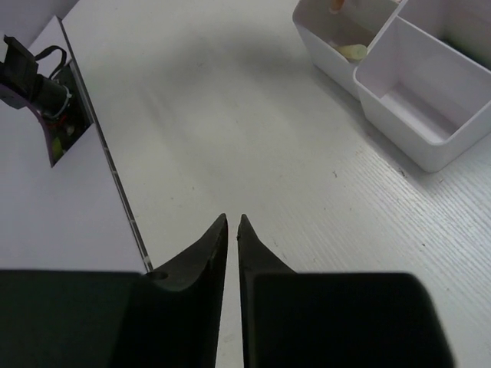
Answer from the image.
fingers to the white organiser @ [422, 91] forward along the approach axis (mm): 159
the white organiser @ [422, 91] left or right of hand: right
